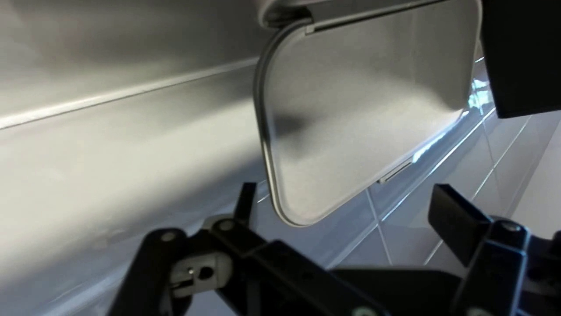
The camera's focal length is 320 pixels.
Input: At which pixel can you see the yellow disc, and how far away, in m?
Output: No yellow disc in view, so I can't say.
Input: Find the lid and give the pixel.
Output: [359, 101]
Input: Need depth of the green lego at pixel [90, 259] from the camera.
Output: This photo doesn't show any green lego.
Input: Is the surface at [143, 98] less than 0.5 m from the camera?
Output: Yes
